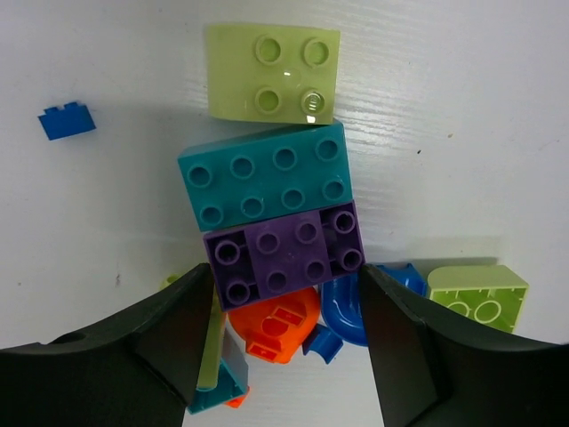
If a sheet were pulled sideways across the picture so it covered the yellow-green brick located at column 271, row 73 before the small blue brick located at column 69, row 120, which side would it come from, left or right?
Right.
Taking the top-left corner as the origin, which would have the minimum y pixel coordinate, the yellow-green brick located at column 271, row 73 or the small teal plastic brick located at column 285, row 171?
The yellow-green brick.
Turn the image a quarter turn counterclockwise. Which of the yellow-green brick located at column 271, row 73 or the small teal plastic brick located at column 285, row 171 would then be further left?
The yellow-green brick.
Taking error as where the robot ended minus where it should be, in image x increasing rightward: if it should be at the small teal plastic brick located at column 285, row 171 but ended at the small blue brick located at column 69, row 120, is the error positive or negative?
Negative.
